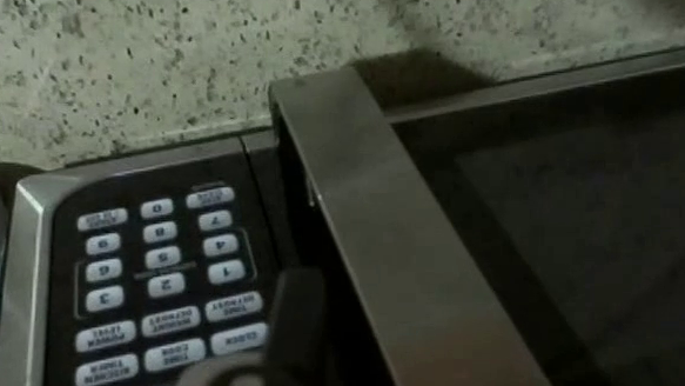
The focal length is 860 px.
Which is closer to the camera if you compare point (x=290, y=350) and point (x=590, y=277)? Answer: point (x=290, y=350)
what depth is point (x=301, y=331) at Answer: 0.132 metres
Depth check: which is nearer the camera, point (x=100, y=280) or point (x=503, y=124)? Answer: point (x=100, y=280)
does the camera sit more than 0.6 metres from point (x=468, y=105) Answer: no
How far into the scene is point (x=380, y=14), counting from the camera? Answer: 0.378 metres
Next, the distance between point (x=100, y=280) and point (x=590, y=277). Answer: 0.153 metres
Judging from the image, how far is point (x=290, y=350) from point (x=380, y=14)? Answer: 0.271 metres
